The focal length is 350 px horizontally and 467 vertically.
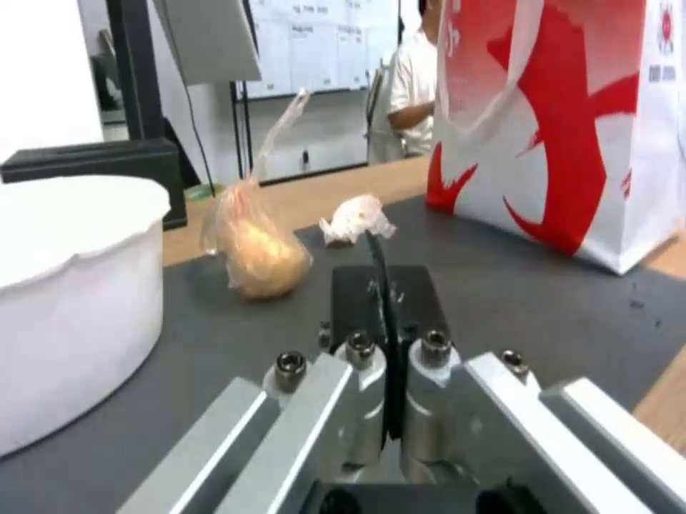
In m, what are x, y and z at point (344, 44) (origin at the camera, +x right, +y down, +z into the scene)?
(0.016, -1.446, 3.100)

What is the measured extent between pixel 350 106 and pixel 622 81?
10.719ft

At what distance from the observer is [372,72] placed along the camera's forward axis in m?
3.336

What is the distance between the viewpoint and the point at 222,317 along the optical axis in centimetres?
33.0

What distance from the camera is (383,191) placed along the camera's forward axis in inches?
26.23

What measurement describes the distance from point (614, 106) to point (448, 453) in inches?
14.67

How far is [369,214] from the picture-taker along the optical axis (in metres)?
0.460

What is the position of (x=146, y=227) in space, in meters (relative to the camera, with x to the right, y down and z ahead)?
(-0.140, -0.017, 0.245)

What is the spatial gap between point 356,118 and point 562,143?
328.9cm

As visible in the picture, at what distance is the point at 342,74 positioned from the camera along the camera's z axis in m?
3.129

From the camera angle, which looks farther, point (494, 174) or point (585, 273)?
point (494, 174)

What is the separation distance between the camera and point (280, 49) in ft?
9.038

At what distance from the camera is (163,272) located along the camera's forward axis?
408 mm

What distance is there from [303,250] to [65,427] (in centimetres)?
21.3

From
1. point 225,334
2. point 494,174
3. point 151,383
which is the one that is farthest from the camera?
point 494,174

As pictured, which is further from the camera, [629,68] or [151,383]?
[629,68]

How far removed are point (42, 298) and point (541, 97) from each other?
440 millimetres

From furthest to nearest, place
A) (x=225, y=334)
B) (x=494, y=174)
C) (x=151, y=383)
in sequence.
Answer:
1. (x=494, y=174)
2. (x=225, y=334)
3. (x=151, y=383)

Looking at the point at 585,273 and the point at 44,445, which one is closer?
the point at 44,445

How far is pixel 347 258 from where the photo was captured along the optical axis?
16.82 inches

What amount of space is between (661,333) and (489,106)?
22.8 cm

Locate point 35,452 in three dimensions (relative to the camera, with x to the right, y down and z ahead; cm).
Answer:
(-19.2, 9.1, 21.3)

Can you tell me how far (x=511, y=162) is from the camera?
1.361 ft
